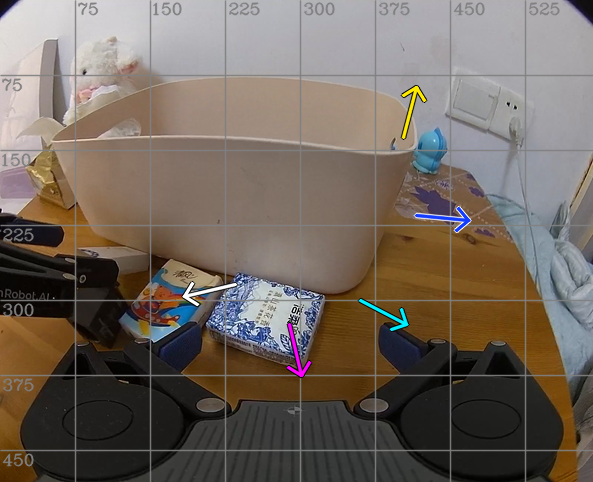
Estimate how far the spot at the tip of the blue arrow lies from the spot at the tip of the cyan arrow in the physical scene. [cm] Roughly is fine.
Roughly 20 centimetres

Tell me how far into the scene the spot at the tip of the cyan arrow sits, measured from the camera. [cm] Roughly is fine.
Roughly 19 centimetres

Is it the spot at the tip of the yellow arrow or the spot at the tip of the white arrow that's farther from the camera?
The spot at the tip of the yellow arrow

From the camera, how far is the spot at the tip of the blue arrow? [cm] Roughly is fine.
Roughly 29 centimetres

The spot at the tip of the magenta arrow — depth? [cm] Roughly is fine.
Roughly 16 centimetres

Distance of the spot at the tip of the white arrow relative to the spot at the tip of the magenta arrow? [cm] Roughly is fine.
Roughly 9 centimetres

